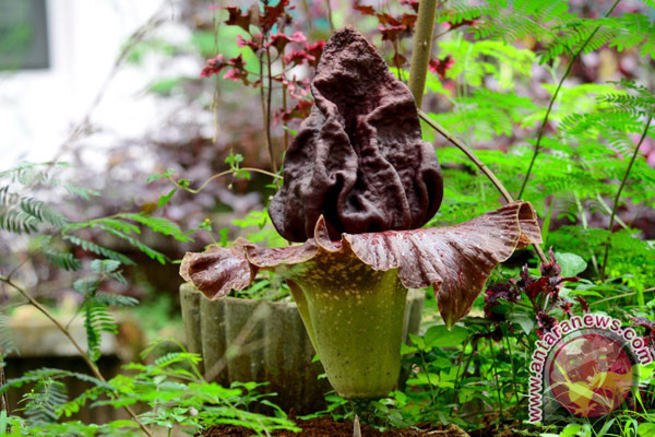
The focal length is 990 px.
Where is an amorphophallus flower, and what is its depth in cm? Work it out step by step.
Position in the image: (363, 224)
Endpoints: (363, 39), (363, 395)
Span in pixels = 395 - 39 = 356 px
Physical span ≈ 41.0 cm
Distance = focal length × physical span / span in pixels = 990 × 41.0 / 356 = 114.0 cm
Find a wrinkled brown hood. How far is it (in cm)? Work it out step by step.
Position in the image: (357, 151)
Endpoints: (351, 232), (364, 39)
Span in pixels = √((364 - 351)² + (232 - 39)²) = 193 px
Physical span ≈ 22.8 cm
Distance = focal length × physical span / span in pixels = 990 × 22.8 / 193 = 117.0 cm
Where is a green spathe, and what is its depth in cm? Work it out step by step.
Position in the image: (371, 285)
Endpoints: (209, 296), (539, 238)
Span in pixels = √((539 - 209)² + (296 - 238)²) = 335 px
Physical span ≈ 37.3 cm
Distance = focal length × physical span / span in pixels = 990 × 37.3 / 335 = 110.2 cm
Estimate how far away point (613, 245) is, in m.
1.437
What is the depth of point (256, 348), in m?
1.352
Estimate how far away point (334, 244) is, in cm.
105.2
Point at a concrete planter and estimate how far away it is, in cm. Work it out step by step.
Position in the image: (264, 344)
Endpoints: (187, 335), (415, 332)
Span in pixels = √((415 - 187)² + (335 - 332)²) = 228 px
Physical span ≈ 31.1 cm
Distance = focal length × physical span / span in pixels = 990 × 31.1 / 228 = 135.0 cm
